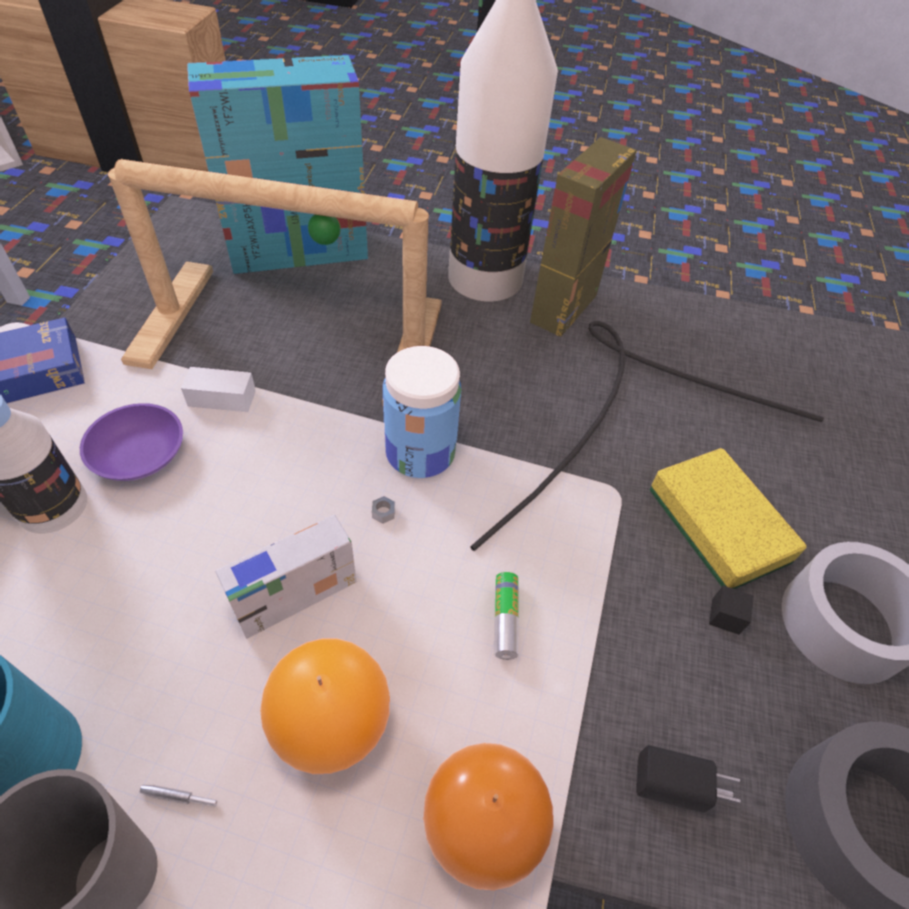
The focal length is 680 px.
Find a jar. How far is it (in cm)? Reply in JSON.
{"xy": [421, 411], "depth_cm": 53.8}
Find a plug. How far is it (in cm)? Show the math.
Position in the image: (174, 795)
Endpoints: (140, 788), (217, 803)
Size in the image = sqrt((217 - 140)**2 + (803 - 788)**2) = 78 px
True size ~ 5.1 cm
Depth = focal length * true size / size in the image = 680 * 5.1 / 78 = 44.5 cm
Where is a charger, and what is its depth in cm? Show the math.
Position in the image: (680, 779)
Endpoints: (637, 769), (733, 793)
Size in the image = sqrt((733 - 637)**2 + (793 - 769)**2) = 99 px
True size ~ 6.7 cm
Depth = focal length * true size / size in the image = 680 * 6.7 / 99 = 46.0 cm
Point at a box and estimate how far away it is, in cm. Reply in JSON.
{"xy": [283, 144], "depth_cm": 67.4}
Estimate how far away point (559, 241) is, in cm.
65.9
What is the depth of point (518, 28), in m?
0.57
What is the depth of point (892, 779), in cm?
46.9
